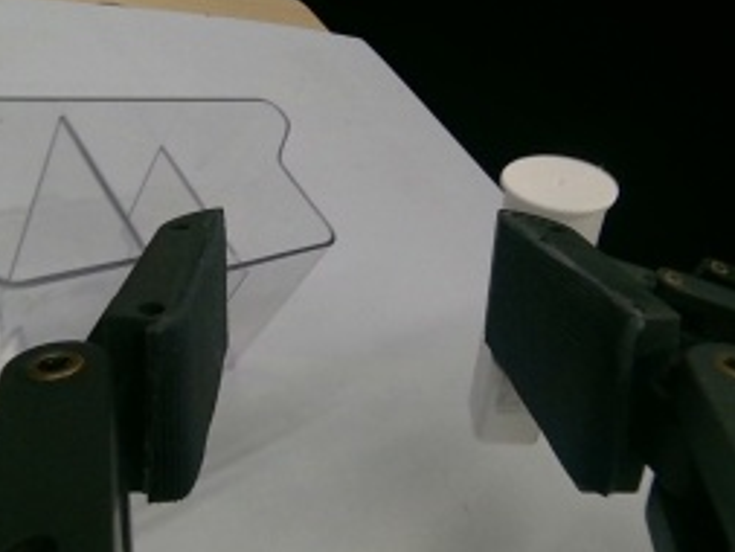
As for pixel x=286, y=402 and pixel x=477, y=286, the farther away is pixel x=477, y=286.
The depth of pixel x=39, y=312 is 143 mm.
The depth at pixel x=440, y=382 is 357 mm.
Weighing pixel x=277, y=245 against pixel x=56, y=79 for camera distance, the nearer is pixel x=277, y=245.
